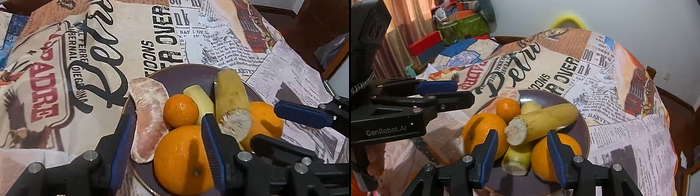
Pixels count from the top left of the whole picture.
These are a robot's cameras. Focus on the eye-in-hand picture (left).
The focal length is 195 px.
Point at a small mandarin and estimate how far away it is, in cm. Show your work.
Position in the image: (180, 110)
Edges: (163, 113), (198, 107)
Span in pixels = √((198 − 163)² + (113 − 107)²) = 36 px
Actual span ≈ 3.5 cm
Distance = focal length × actual span ÷ span in pixels = 195 × 3.5 ÷ 36 = 19.0 cm
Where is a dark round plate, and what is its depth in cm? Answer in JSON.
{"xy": [197, 73], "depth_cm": 27.0}
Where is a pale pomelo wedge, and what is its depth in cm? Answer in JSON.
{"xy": [148, 116], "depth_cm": 20.1}
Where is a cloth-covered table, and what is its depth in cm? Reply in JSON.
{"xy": [111, 43], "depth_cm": 33.0}
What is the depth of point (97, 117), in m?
0.21
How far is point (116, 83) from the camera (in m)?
0.26
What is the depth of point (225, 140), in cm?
9.0
